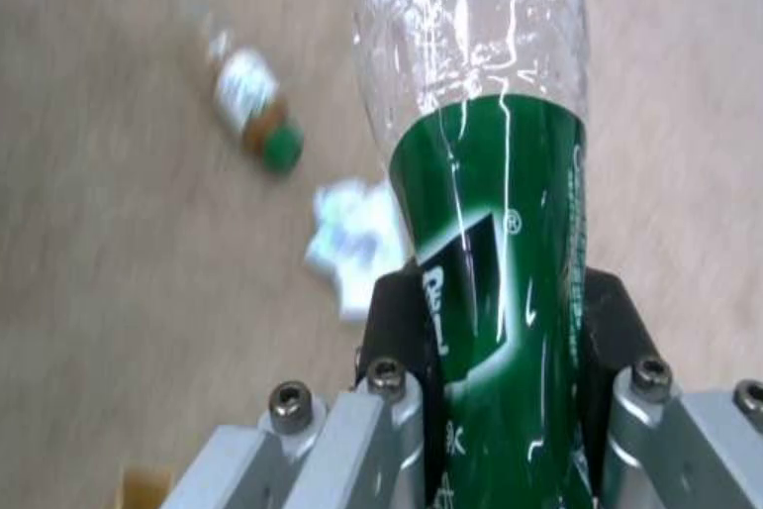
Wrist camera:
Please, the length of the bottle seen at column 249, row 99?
18.0 centimetres

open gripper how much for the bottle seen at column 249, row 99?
6.2 centimetres

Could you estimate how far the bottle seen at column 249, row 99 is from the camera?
45.9 centimetres

